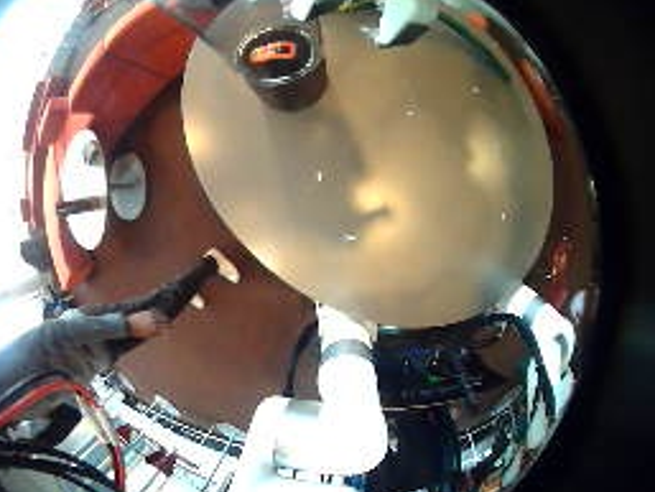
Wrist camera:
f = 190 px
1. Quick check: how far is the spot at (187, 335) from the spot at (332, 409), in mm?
1756 mm
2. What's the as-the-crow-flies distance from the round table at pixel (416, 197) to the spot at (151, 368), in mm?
3057 mm
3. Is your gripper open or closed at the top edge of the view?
It's open, with a gap between the two pale fingers.
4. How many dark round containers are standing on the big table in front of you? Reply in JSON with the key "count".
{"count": 1}
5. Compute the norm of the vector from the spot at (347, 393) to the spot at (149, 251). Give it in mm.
1736 mm
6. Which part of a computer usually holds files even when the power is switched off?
The storage drive
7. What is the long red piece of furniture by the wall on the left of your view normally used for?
Sitting on
